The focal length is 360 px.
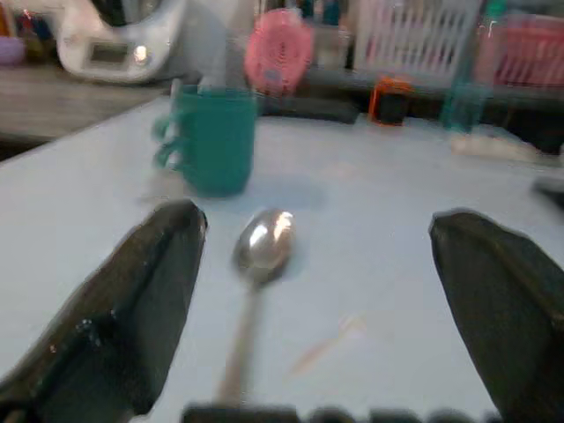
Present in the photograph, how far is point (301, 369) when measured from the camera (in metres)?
0.17

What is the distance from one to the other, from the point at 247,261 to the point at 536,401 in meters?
0.18

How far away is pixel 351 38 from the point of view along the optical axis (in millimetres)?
715

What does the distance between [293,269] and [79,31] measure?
0.88 metres

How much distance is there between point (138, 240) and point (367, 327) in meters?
0.17

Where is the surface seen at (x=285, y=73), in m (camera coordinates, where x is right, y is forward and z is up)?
(0.009, 0.687, 0.253)

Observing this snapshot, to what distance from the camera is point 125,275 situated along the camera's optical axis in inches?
2.49

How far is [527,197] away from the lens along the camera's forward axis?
1.344 ft

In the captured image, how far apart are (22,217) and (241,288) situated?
191mm

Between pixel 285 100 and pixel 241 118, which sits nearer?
pixel 241 118

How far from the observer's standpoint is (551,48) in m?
0.66

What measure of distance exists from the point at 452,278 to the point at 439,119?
29.15 inches

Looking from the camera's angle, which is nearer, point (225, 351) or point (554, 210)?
point (225, 351)

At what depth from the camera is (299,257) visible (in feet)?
0.85

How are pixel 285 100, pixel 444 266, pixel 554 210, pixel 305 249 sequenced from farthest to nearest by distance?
1. pixel 285 100
2. pixel 554 210
3. pixel 305 249
4. pixel 444 266

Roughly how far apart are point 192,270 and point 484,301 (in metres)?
0.07

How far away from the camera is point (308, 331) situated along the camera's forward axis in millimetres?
198

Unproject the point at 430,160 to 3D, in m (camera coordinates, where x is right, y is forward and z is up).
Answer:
(0.212, 0.504, 0.062)

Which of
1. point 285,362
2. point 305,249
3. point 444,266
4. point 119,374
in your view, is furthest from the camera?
point 305,249

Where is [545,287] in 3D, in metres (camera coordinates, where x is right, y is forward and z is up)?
(0.046, 0.061, -0.014)

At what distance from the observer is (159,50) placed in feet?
2.64

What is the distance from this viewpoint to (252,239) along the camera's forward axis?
0.805ft

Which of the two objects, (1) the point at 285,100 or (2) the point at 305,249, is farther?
(1) the point at 285,100
